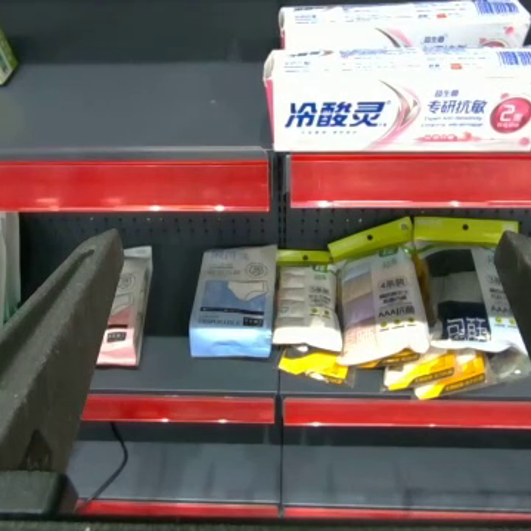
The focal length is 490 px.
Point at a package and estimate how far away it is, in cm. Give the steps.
Pixel: (233, 304)
Opposite edges: (195, 299), (271, 302)
Size in pixels = sqrt((271 - 195)**2 + (302 - 299)**2) = 76 px
Real size ~ 11.4 cm
Depth = focal length * real size / size in pixels = 490 * 11.4 / 76 = 73.5 cm
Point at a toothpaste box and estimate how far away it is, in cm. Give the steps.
Pixel: (404, 98)
Opposite edges: (413, 49), (415, 151)
Size in pixels = sqrt((415 - 413)**2 + (151 - 49)**2) = 102 px
Real size ~ 6.7 cm
Depth = focal length * real size / size in pixels = 490 * 6.7 / 102 = 32.2 cm
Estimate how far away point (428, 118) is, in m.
0.33
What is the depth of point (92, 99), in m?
0.41
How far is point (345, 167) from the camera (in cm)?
35.1
